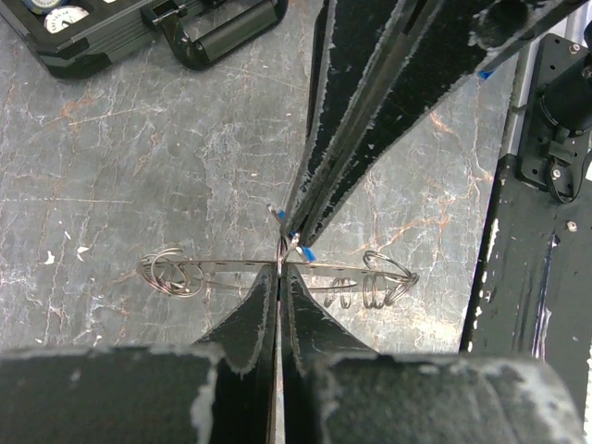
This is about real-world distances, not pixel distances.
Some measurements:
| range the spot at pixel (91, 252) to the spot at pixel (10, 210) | 7.5 centimetres |
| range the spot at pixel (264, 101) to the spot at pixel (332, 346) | 34.5 centimetres |
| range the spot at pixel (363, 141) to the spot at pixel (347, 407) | 7.8 centimetres |
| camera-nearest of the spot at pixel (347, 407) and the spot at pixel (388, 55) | The spot at pixel (347, 407) |
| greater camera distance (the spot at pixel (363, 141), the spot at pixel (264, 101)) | The spot at pixel (264, 101) |
